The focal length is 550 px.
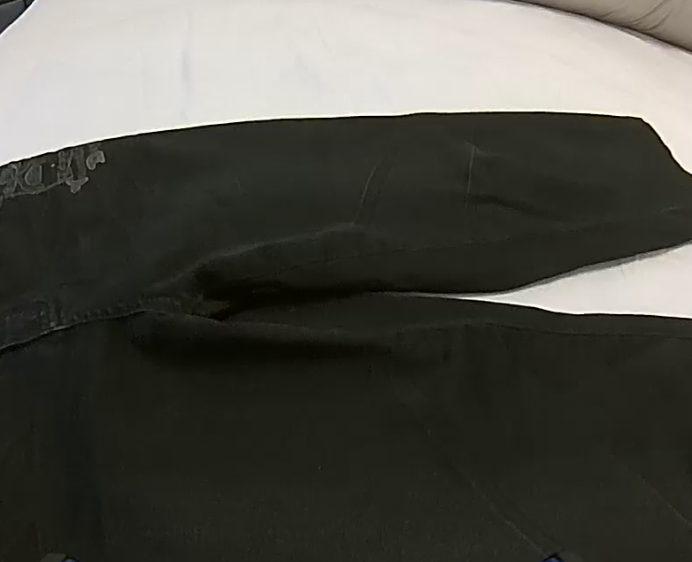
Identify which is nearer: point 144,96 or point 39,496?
point 39,496

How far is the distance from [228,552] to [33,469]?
0.357ft

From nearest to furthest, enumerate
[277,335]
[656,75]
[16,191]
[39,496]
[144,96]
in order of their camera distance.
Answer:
[39,496]
[277,335]
[16,191]
[144,96]
[656,75]

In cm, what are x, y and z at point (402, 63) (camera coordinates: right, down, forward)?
(6.8, -26.0, 60.8)

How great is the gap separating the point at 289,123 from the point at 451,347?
25.2 centimetres

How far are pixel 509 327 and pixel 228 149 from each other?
9.73 inches

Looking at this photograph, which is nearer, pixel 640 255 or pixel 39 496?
pixel 39 496

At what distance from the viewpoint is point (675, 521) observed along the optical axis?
217mm

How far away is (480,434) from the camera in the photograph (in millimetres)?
248

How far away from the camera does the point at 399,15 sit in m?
0.760

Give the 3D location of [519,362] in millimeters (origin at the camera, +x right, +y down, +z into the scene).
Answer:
(93, 41, 279)

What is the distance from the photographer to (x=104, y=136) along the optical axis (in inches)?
18.48

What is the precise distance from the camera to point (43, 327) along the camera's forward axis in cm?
27.9

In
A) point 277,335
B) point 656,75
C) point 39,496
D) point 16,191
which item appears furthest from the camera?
point 656,75

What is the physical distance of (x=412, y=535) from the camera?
0.699ft

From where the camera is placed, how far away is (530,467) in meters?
0.237

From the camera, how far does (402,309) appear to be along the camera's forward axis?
298 mm

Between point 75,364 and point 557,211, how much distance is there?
336mm

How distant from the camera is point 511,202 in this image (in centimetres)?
38.2

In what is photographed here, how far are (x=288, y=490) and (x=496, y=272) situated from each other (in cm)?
18.8

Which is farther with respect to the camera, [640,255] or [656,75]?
[656,75]

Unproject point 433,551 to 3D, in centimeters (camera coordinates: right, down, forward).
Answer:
(3.9, 11.3, 20.8)

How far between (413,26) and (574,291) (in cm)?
53.5
